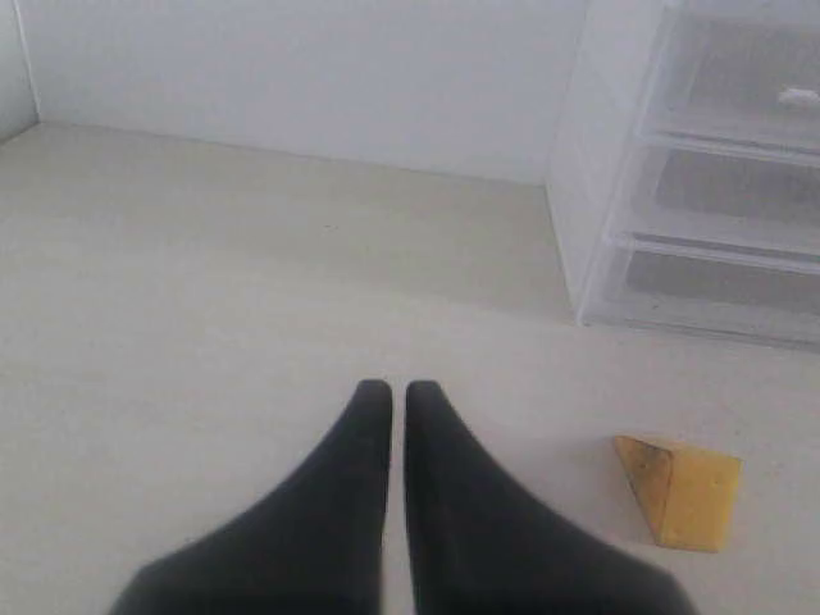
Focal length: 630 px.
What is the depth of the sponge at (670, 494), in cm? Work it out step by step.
True size ≈ 5.1 cm
Endpoints: (631, 489), (733, 504)
Size in the image = sqrt((733 - 631)^2 + (504 - 489)^2) = 103 px
Depth = focal length * true size / size in the image = 630 * 5.1 / 103 = 31.2 cm
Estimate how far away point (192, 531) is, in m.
0.30
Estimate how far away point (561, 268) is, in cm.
54.4
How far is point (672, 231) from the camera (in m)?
0.43
